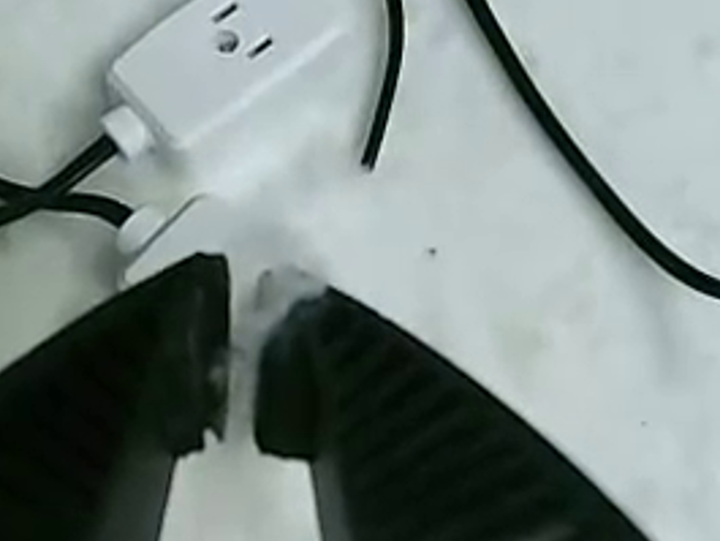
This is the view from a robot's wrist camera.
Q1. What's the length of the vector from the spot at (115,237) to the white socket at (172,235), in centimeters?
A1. 2.3cm.

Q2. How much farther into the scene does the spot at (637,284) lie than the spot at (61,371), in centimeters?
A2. 15.8cm.

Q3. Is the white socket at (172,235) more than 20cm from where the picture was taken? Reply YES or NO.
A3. YES.

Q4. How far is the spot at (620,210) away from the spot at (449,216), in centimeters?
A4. 3.8cm.

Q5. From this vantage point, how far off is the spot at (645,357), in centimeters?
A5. 26.8cm.

